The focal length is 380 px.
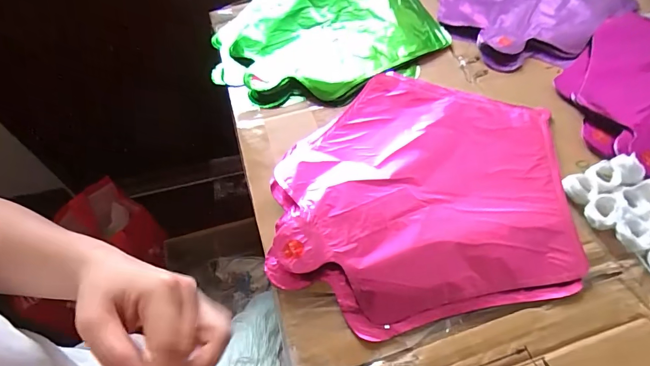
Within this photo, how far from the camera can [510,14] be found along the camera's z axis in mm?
470

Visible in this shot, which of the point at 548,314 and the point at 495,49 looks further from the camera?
the point at 495,49

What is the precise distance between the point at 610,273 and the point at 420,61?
27.3 centimetres

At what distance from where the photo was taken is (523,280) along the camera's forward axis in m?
0.274

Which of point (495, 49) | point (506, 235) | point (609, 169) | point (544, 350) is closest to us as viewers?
point (544, 350)

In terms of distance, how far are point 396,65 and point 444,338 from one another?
28.6 centimetres

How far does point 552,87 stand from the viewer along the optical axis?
1.302 feet

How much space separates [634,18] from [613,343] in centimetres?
42.2

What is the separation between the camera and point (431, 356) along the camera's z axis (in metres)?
0.254

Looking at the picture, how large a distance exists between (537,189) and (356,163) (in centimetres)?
15.1

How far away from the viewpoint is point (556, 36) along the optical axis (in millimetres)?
444

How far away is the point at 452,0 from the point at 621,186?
1.031ft

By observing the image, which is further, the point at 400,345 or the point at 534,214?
the point at 534,214

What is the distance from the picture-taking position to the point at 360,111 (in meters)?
0.379

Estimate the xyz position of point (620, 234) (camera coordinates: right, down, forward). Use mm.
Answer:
(224, 39, 289)

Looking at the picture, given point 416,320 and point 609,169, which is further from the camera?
point 609,169

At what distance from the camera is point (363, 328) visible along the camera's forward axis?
26.8 centimetres

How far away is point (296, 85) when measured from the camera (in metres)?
0.413

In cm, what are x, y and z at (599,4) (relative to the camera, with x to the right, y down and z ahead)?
(34.4, -22.3, 48.4)

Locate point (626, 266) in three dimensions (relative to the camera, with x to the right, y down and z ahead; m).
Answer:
(0.222, 0.062, 0.281)

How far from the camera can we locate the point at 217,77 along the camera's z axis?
43.5cm

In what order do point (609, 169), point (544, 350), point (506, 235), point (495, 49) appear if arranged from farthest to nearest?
point (495, 49) → point (609, 169) → point (506, 235) → point (544, 350)

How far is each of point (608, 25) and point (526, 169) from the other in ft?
0.892
